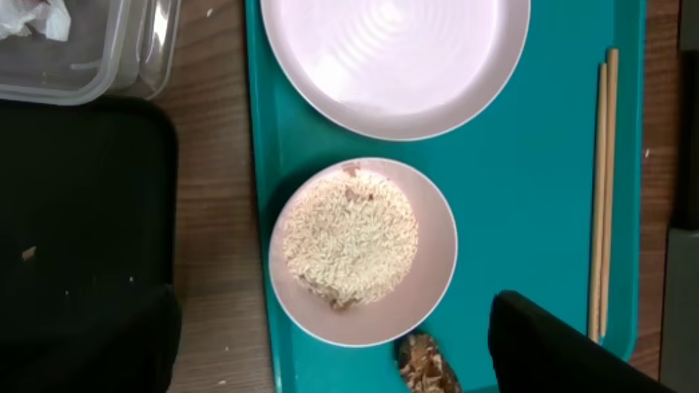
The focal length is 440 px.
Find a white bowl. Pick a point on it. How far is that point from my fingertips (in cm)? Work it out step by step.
Where the fingertips would meet: pixel (332, 307), depth: about 9.5 cm
White bowl: pixel (366, 325), depth: about 28.9 cm
Forward = object depth - fingertip depth = 28.9 - 9.5 = 19.4 cm
Right of the fingertips: about 2.1 cm
Down from the fingertips: about 8.1 cm
Total distance = sqrt(forward^2 + right^2 + down^2) = sqrt(19.4^2 + 2.1^2 + 8.1^2) = 21.1 cm
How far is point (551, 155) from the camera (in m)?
0.346
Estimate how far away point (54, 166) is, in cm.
26.4
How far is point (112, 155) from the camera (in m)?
0.270
